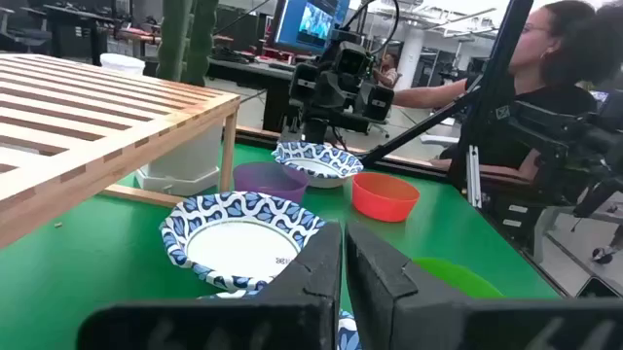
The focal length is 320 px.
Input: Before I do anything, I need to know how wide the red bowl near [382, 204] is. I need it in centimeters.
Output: 10.4 cm
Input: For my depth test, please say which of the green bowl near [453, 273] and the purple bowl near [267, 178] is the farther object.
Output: the purple bowl
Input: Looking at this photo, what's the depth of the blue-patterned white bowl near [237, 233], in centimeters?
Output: 40.1 cm
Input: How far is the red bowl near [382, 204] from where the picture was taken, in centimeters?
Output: 51.6 cm
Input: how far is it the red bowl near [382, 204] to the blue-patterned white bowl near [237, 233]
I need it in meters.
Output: 0.240 m
